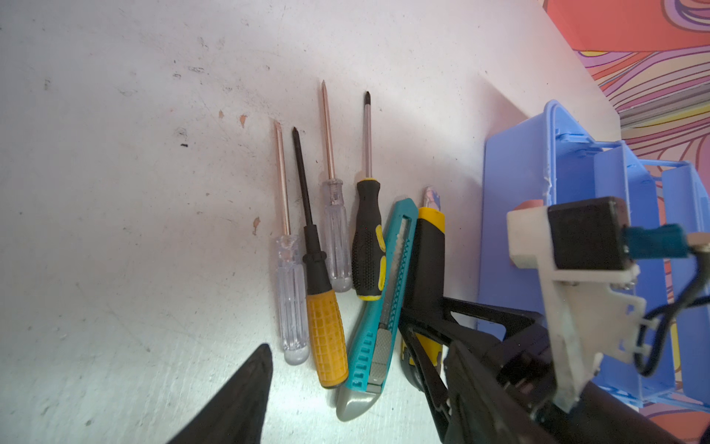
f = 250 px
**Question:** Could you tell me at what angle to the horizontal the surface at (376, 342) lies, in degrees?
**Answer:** 10

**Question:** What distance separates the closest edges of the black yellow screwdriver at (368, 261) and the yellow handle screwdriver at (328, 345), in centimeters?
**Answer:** 1.9

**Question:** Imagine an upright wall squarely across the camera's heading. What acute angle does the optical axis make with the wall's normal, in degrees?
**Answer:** 59

